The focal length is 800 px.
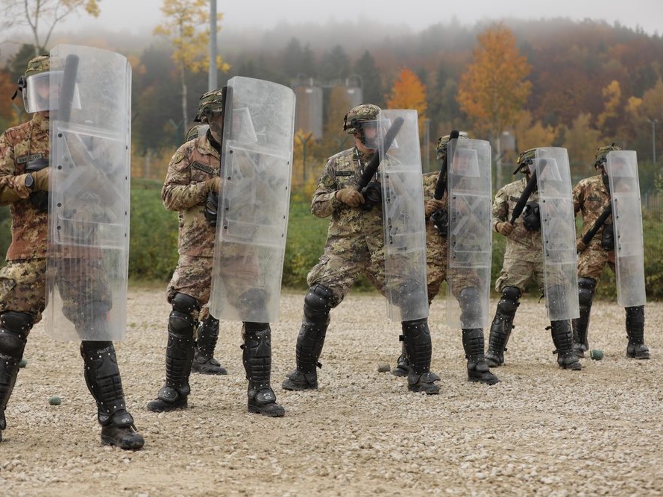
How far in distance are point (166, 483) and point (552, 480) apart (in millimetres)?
1762

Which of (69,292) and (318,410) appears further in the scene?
(318,410)

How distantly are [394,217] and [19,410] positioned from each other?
110 inches

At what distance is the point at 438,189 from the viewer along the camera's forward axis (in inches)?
253

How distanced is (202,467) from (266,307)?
49.4 inches

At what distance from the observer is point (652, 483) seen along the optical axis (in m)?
3.61

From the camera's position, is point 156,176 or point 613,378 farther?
point 156,176

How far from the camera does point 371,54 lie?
6251cm

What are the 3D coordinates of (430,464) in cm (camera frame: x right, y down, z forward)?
(50, 108, 400)

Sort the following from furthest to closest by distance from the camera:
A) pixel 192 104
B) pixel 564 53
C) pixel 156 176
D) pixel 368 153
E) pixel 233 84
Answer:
pixel 564 53
pixel 192 104
pixel 156 176
pixel 368 153
pixel 233 84

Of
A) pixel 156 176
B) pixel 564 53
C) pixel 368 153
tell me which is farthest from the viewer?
pixel 564 53

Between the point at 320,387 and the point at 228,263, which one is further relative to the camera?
the point at 320,387

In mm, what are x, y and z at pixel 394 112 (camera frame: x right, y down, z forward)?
(454, -978, 5721)

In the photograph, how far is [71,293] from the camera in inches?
158

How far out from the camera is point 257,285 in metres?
4.86

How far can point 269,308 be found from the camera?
491 cm

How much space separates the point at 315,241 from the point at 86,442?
983cm

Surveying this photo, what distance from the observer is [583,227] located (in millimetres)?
7884

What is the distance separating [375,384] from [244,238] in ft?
6.78

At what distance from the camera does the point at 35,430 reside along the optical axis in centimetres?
456

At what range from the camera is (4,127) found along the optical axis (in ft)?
86.6

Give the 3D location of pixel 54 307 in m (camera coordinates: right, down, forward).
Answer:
(-1.41, 0.30, 4.02)

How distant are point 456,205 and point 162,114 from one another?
116 ft
